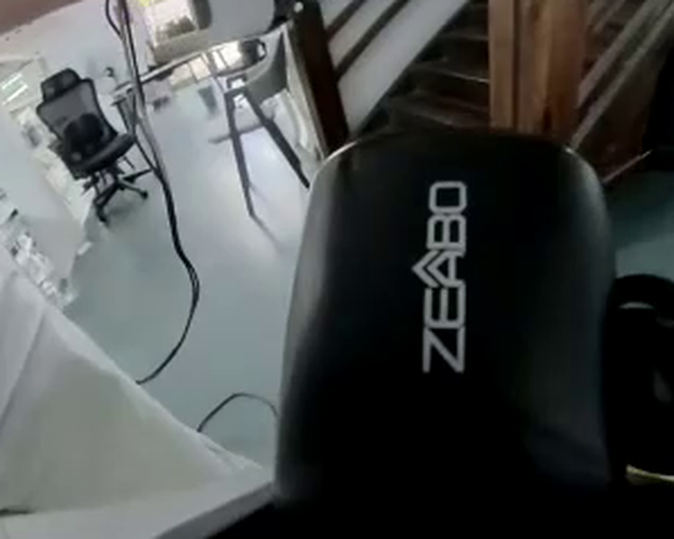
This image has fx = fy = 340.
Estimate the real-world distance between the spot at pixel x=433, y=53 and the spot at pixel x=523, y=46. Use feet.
Best guess: 5.3 ft.
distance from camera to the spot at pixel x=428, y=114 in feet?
Approximately 5.4 ft.
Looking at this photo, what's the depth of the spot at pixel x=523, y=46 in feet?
1.9 ft from the camera.
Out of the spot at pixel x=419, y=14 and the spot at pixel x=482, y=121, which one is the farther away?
The spot at pixel x=419, y=14, it's more distant.
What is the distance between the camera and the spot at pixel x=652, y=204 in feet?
The spot at pixel x=652, y=204 sits about 3.7 ft away.
